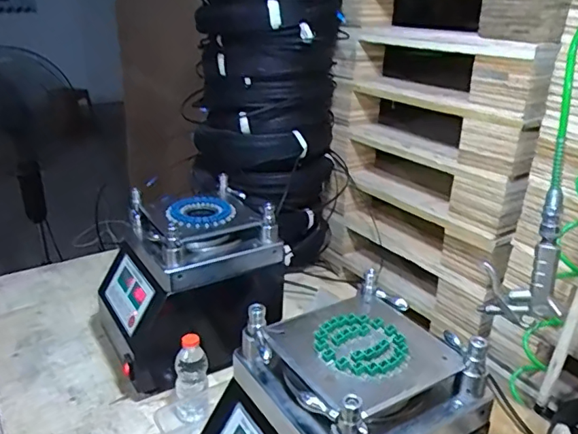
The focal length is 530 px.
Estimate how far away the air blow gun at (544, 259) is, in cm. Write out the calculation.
Edge pixels: (552, 185), (550, 319)
Physical size ≈ 15.9 cm
Apparent size = √((552 - 550)² + (319 - 185)²) = 134 px
Depth = focal length · physical size / apparent size = 530 · 15.9 / 134 = 62.9 cm
